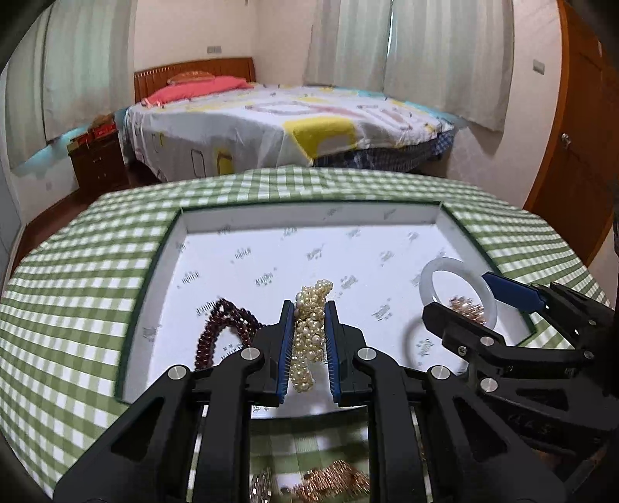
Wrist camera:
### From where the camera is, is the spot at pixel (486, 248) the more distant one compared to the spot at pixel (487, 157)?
no

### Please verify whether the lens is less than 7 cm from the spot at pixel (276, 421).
no

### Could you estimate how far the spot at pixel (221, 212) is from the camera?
25.0 cm

